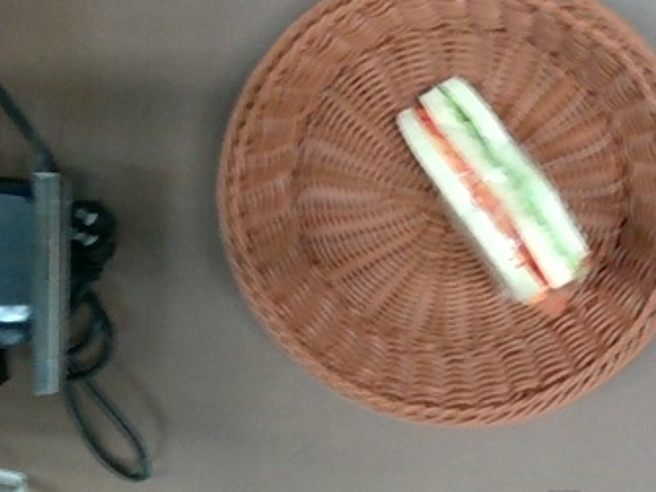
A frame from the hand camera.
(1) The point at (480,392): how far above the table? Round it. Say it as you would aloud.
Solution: Four centimetres.
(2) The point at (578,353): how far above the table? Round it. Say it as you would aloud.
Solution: Four centimetres.
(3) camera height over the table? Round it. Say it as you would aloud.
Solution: Fifty centimetres.
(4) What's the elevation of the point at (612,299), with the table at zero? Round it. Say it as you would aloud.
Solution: Three centimetres.
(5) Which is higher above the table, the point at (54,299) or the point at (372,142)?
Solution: The point at (54,299).
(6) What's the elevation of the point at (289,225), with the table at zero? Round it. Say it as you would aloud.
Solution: Two centimetres.
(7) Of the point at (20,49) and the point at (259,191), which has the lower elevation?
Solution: The point at (20,49).
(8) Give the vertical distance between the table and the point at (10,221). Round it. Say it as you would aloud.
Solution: Seven centimetres.
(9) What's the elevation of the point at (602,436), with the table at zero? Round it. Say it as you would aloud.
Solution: Zero centimetres.
